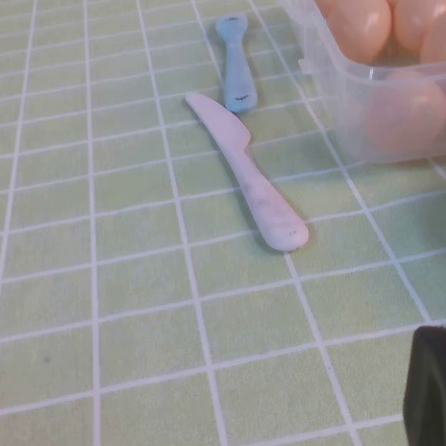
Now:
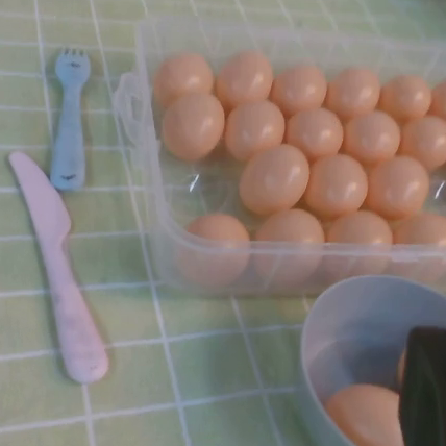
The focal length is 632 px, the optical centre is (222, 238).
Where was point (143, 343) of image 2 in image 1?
[342, 215]
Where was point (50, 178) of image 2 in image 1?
[225, 106]
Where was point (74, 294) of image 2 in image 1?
[262, 182]
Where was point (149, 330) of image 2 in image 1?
[347, 205]
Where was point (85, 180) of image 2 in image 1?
[258, 102]
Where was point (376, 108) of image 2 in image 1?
out of view
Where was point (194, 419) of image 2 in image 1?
[415, 271]
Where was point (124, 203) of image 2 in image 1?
[300, 112]
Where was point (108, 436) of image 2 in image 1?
[321, 293]
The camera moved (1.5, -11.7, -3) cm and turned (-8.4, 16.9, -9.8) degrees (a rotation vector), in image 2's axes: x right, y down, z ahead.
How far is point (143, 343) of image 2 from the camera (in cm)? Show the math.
Match in image 1: (342, 215)
Lens distortion: small
Without the rotation = (342, 215) rotated by (8.4, -16.9, 9.8) degrees = (165, 127)
Parallax in y = 127 − 343 = -216 px
Pixels from centre = 127 − 238 = -111 px
Depth = (focal length × move down − pixels from centre × move ahead) ÷ parallax = (632 × (-11.7) − (-111) × (-3)) ÷ (-216) = (-7394.4 − 333) ÷ (-216) = -7727.4 ÷ (-216) = 35.8 cm
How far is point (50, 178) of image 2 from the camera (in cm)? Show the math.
Match in image 1: (225, 106)
Lens distortion: small
Without the rotation = (225, 106) rotated by (8.4, -16.9, 9.8) degrees = (63, -16)
Parallax in y = -16 − 178 = -194 px
Pixels from centre = -16 − 238 = -254 px
Depth = (focal length × move down − pixels from centre × move ahead) ÷ parallax = (632 × (-11.7) − (-254) × (-3)) ÷ (-194) = (-7394.4 − 762) ÷ (-194) = -8156.4 ÷ (-194) = 42.0 cm
